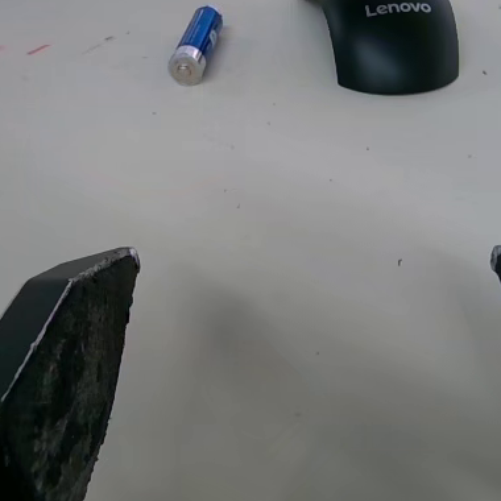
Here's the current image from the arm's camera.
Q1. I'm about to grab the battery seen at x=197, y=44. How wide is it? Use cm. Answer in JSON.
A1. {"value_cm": 1.3}

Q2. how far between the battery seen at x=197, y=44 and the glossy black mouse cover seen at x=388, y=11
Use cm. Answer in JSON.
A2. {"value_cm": 7.5}

